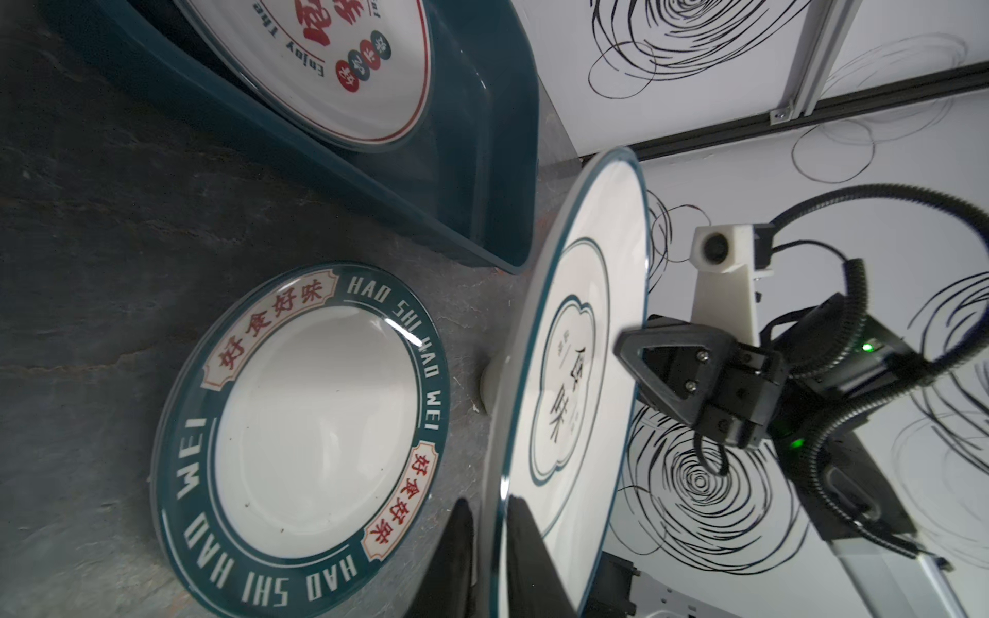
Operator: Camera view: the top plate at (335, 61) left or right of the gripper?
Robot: left
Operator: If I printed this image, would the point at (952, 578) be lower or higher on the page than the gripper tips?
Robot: lower
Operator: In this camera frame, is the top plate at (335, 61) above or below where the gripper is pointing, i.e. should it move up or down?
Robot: up
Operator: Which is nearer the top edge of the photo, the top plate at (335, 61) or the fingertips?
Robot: the top plate at (335, 61)
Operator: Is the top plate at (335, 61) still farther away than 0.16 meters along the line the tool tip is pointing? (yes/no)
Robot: yes
